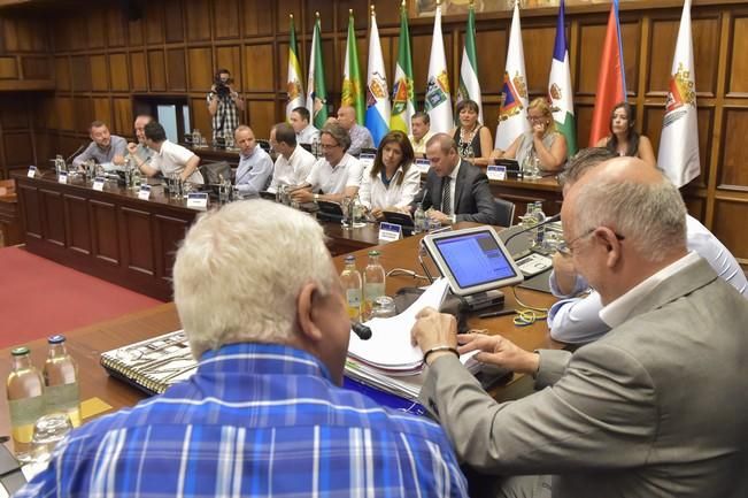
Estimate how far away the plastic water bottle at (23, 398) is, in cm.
129.1
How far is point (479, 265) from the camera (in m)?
1.829
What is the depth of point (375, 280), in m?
1.983
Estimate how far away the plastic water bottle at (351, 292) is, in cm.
187.5
